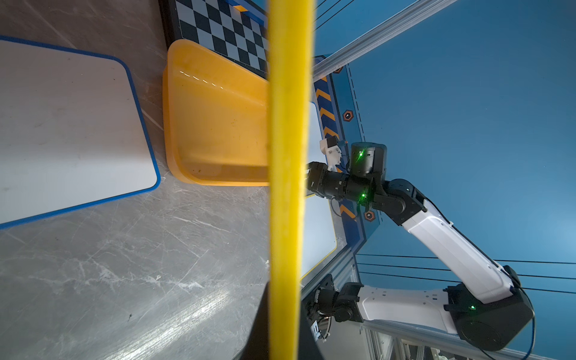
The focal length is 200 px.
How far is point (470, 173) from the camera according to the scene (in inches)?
24.15

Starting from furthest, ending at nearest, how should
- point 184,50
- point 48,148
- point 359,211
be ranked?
point 359,211
point 184,50
point 48,148

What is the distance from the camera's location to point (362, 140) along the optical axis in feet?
2.611

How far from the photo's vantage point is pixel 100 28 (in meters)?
0.318

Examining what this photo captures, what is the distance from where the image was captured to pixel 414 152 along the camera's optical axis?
69.7 cm

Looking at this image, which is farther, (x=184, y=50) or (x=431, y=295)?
(x=431, y=295)

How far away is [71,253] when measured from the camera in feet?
0.835

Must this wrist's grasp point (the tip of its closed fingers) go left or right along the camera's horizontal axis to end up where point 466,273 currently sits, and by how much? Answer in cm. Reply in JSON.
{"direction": "right", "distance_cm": 33.7}

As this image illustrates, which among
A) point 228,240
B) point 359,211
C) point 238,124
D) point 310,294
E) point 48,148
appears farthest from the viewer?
point 359,211

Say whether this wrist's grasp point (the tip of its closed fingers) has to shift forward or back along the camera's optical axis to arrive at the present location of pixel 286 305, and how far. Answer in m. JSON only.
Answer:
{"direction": "back", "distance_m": 0.039}

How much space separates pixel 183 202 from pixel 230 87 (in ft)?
0.862

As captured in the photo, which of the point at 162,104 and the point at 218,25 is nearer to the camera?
the point at 162,104

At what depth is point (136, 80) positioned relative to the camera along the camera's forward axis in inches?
13.57

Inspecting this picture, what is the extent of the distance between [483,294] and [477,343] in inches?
3.40

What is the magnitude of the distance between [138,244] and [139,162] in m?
0.120

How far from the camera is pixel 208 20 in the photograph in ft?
1.441

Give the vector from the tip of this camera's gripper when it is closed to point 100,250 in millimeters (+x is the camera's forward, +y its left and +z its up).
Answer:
(180, 248, -44)

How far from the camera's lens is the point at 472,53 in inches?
22.98

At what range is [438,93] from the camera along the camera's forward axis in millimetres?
641

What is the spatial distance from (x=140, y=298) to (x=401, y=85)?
877mm

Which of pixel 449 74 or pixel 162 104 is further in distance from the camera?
pixel 449 74

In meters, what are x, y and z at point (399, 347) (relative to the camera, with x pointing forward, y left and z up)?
(1.074, -0.631, -0.853)

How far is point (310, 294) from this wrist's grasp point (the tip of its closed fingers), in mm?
582

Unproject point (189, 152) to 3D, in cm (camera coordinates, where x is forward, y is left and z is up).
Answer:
(38.5, 17.5, 4.3)

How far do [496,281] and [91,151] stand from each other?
67.1 centimetres

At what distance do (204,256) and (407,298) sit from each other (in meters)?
0.461

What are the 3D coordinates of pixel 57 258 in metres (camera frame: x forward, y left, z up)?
(0.245, 0.273, -0.093)
